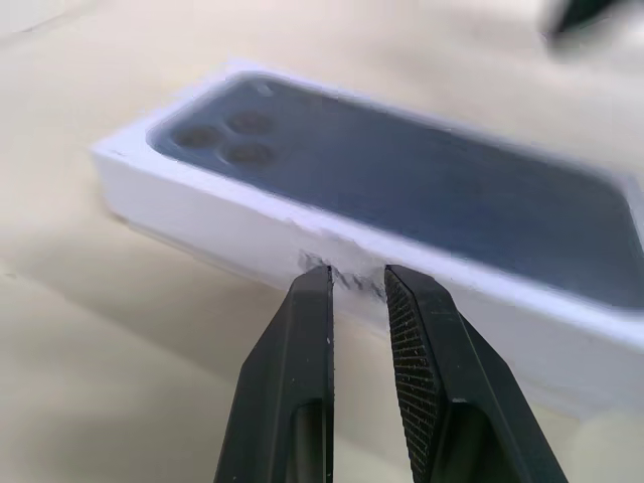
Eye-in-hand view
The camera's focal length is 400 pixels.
Please tell me the depth of the spot at pixel [235, 159] as seen from the camera. In cm, please.
~12.3 centimetres
What depth would a depth sensor at the camera report for the spot at pixel [25, 278]? In cm, please.
~12.0 centimetres
If you measured straight from the spot at pixel [219, 82] to the spot at pixel [235, 159] with a ruler, what would you get? In cm, please.
~5.6 centimetres
Is the spot at pixel [450, 456] nearer to the camera than the spot at pixel [219, 82], or the other way round?
The spot at pixel [450, 456]
Give me the range from the camera to the spot at pixel [287, 374]. In cm, please.
~6.1 centimetres
What distance separates the spot at pixel [403, 299] from the camera? In cm, please.
~8.0 centimetres
Report the depth value at the spot at pixel [550, 399]. In cm, please.
~11.1 centimetres
